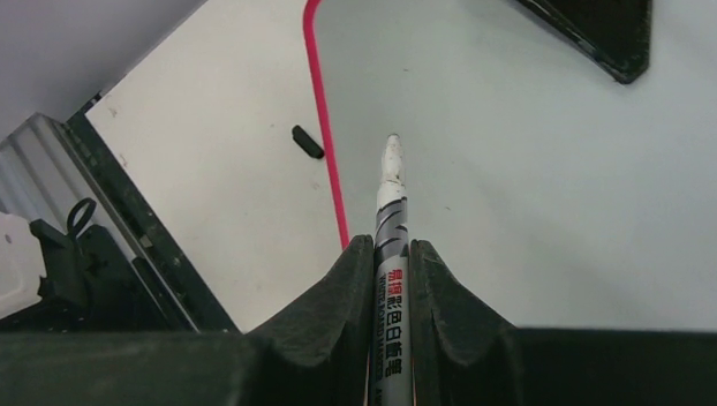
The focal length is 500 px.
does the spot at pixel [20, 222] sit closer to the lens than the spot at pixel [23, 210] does Yep
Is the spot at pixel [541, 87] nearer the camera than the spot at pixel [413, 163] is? Yep
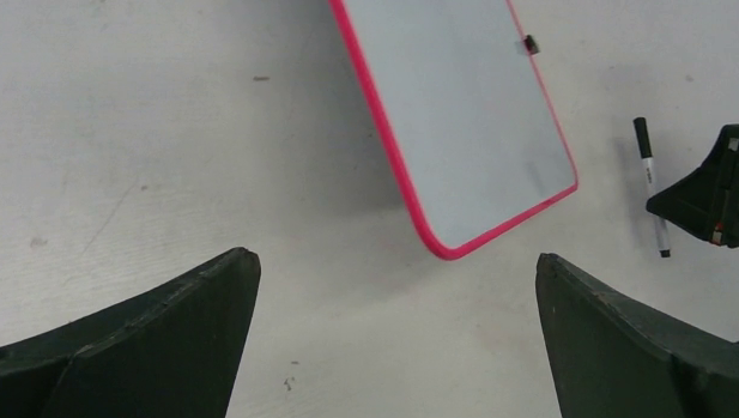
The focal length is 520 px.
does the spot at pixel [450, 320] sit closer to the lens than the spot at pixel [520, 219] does Nope
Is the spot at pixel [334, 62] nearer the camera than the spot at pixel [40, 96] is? Nope
